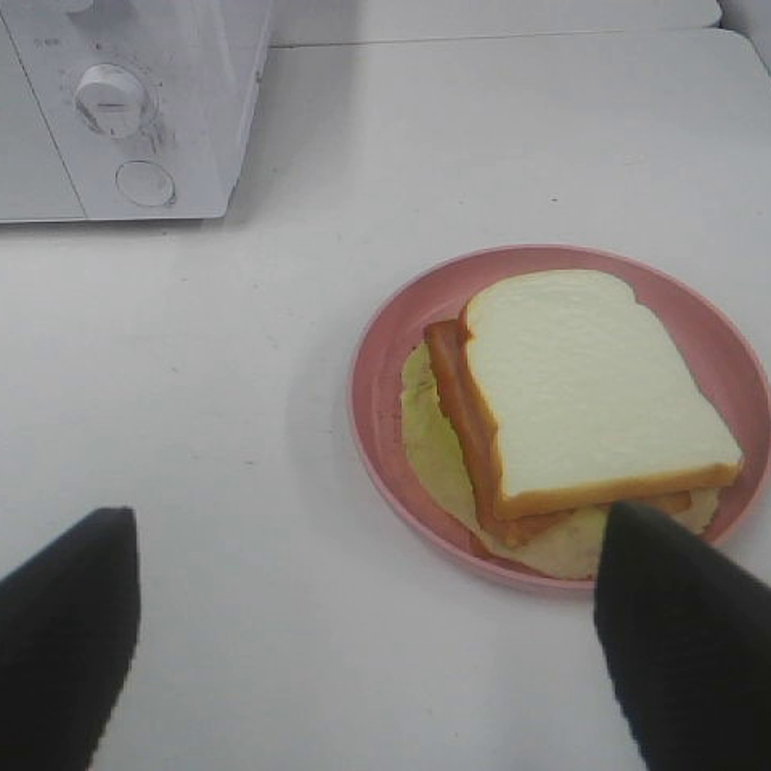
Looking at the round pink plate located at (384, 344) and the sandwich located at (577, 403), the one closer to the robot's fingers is the sandwich.
